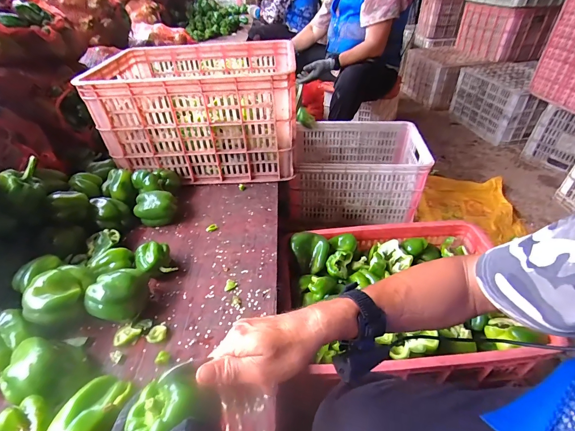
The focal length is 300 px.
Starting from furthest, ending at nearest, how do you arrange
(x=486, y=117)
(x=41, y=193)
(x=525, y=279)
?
(x=486, y=117)
(x=41, y=193)
(x=525, y=279)

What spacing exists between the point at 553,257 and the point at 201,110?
693 mm

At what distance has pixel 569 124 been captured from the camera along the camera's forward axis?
1.239 metres

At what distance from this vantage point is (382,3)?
1232 millimetres

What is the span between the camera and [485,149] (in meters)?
1.580

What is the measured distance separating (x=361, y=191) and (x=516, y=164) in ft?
2.942

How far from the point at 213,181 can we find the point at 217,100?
0.224m

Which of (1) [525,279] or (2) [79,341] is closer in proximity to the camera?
(1) [525,279]

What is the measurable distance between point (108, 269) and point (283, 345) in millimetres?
420

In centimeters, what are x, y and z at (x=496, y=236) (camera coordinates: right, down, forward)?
(74.8, 7.7, 108.2)

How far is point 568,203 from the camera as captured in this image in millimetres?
1165

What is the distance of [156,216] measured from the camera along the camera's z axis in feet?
2.265

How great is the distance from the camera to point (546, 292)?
288 millimetres

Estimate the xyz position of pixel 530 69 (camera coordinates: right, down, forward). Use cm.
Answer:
(120.4, -72.2, 149.8)

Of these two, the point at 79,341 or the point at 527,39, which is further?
the point at 527,39

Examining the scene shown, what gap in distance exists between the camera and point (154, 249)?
22.98 inches

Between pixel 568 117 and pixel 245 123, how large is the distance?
1.348 m

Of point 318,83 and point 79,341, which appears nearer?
point 79,341

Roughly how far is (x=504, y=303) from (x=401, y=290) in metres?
0.109

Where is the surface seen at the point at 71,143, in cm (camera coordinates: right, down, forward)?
(-62.0, -20.6, 86.7)

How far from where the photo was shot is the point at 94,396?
38.5 cm

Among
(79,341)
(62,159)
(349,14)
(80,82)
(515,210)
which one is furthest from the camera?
(349,14)

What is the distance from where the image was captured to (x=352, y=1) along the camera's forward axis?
1340 millimetres
